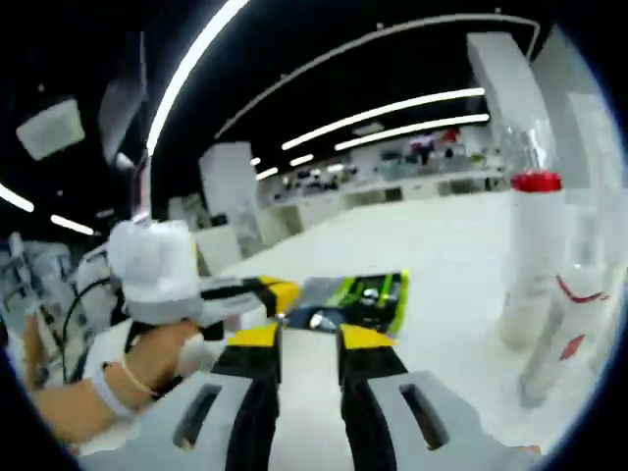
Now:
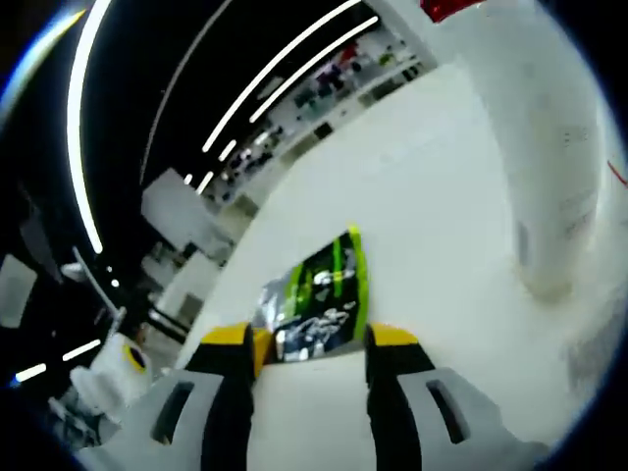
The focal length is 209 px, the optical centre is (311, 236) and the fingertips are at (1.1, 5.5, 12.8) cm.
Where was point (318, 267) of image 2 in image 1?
[369, 284]
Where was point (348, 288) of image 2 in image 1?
[389, 306]
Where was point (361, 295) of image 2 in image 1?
[398, 314]
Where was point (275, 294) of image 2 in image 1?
[322, 286]
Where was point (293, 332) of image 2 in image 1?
[331, 316]
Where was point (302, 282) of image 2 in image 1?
[353, 289]
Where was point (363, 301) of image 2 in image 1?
[398, 318]
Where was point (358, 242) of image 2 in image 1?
[406, 282]
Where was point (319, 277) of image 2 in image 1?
[368, 291]
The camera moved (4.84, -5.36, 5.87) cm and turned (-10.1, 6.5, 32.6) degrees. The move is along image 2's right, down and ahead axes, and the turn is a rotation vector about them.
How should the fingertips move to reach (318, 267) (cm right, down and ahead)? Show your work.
In image 1: (369, 284)
Lens distortion: small
Without the rotation = (369, 284) rotated by (10.1, -6.5, -32.6) degrees = (351, 217)
Disparity in y = 217 - 267 = -50 px
Pixels from centre = 217 - 236 = -19 px
Depth = (focal length * move down - pixels from centre * move ahead) / disparity = (209 * (-5.36) - (-19) * 5.87) / (-50) = (-1120.24 - (-111.53)) / (-50) = -1008.71 / (-50) = 20.2 cm
Right of the camera = (x - centre x) * depth / focal length = (318 - 311) * 20.2 / 209 = 0.7 cm
Down from the camera = (y - centre y) * depth / focal length = (267 - 236) * 20.2 / 209 = 3.0 cm
From the fingertips = (right, down, depth) - fingertips = (0.7, 3.0, 20.2) - (1.1, 5.5, 12.8) = (-0.4, -2.5, 7.4) cm
Between the fingers? no
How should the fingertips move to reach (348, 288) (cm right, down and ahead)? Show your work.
In image 1: (389, 306)
Lens distortion: small
Without the rotation = (389, 306) rotated by (10.1, -6.5, -32.6) degrees = (376, 224)
Disparity in y = 224 - 288 = -64 px
Pixels from centre = 224 - 236 = -12 px
Depth = (focal length * move down - pixels from centre * move ahead) / disparity = (209 * (-5.36) - (-12) * 5.87) / (-64) = (-1120.24 - (-70.44)) / (-64) = -1049.8 / (-64) = 16.4 cm
Right of the camera: about 3.0 cm
Down from the camera: about 4.3 cm
From the fingertips = (right, down, depth) - fingertips = (3.0, 4.3, 16.4) - (1.1, 5.5, 12.8) = (1.9, -1.2, 3.6) cm
Between the fingers? no
